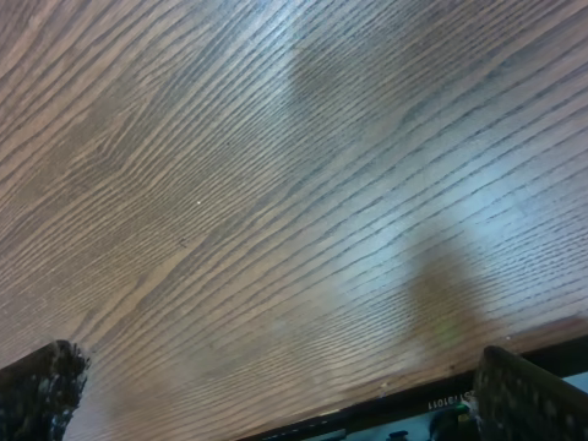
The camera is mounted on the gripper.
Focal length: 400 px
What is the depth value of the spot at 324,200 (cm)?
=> That's 25.3 cm.
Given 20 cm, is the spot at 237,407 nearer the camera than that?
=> Nope.
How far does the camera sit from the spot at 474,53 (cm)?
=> Close to 19.8 cm.
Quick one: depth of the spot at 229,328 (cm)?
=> The spot at 229,328 sits about 32.8 cm away.
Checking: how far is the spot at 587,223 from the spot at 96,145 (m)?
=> I get 0.307 m.
